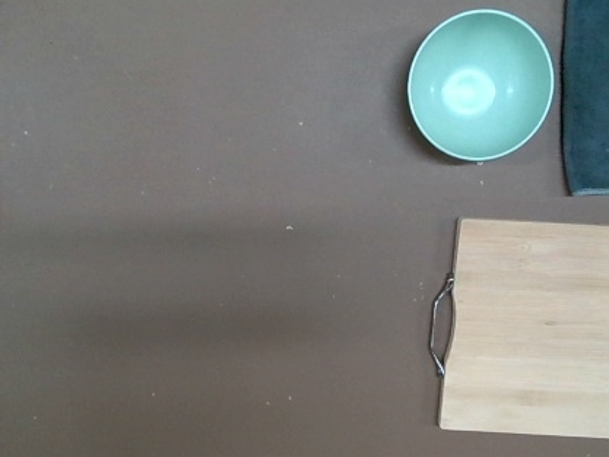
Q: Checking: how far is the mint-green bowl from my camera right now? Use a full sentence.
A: Seen from the camera, the mint-green bowl lies at a depth of 21.9 in.
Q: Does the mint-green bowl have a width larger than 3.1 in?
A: yes
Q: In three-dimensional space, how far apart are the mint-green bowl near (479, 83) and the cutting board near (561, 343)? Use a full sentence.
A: In the real scene, the mint-green bowl near (479, 83) and the cutting board near (561, 343) are separated by 11.3 in, point to point.
